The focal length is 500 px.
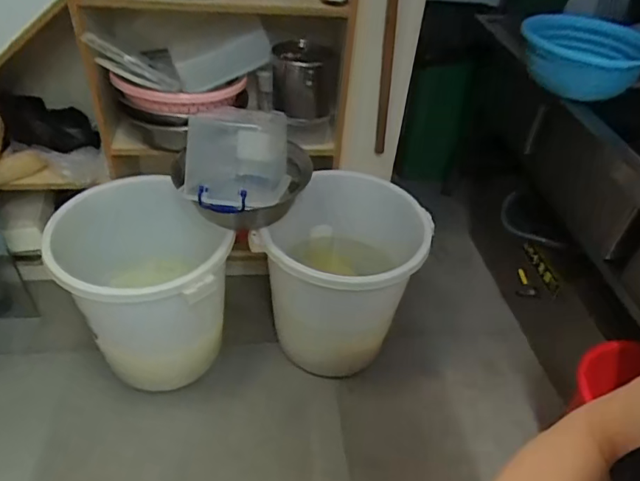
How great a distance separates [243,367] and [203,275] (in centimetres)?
46.4

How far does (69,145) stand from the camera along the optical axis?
1421 mm

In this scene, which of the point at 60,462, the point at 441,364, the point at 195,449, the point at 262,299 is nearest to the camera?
the point at 60,462

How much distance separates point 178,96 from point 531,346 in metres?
1.320

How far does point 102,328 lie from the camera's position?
1.293m

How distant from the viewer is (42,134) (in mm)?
1393

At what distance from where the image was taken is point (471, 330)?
1.645 meters

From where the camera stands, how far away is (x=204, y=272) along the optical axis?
3.789 ft

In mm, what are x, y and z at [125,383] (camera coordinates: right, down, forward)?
(-551, 405, 1429)

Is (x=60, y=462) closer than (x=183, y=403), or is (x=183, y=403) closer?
(x=60, y=462)

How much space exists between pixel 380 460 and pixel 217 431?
1.487 feet

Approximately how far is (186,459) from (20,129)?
3.315 feet

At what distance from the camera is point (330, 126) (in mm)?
1345

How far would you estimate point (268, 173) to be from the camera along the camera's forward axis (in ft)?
4.341

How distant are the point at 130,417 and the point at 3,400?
13.24 inches

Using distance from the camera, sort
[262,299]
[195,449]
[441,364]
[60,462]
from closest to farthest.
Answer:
1. [60,462]
2. [195,449]
3. [441,364]
4. [262,299]

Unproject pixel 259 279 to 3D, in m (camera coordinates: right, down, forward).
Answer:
(-0.210, 0.138, 1.761)

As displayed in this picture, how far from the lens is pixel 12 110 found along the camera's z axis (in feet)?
4.463

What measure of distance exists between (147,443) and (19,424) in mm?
339

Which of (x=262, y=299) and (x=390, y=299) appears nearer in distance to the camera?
(x=390, y=299)

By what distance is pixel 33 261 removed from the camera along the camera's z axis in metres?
1.518

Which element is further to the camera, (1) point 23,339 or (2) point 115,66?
(1) point 23,339

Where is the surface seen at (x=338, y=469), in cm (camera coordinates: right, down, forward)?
(4.9, 61.6, 135.5)
